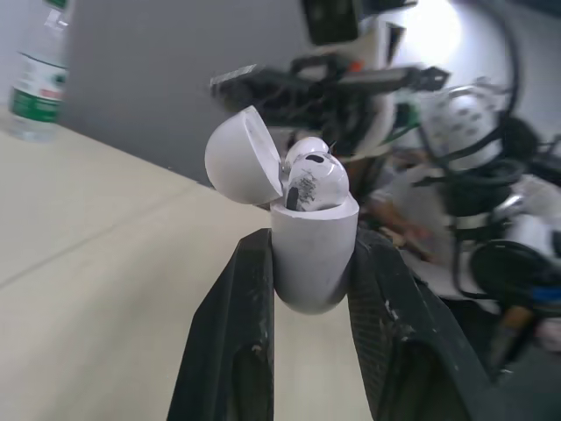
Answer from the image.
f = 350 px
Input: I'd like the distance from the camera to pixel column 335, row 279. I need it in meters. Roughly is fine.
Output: I'd estimate 0.08m.
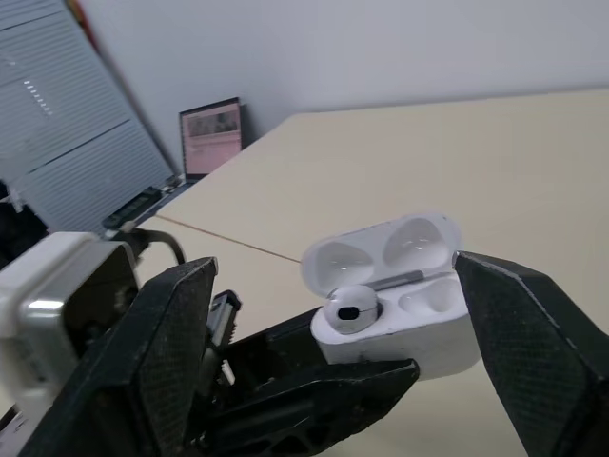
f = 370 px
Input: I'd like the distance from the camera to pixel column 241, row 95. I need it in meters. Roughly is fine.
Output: I'd estimate 0.93m.
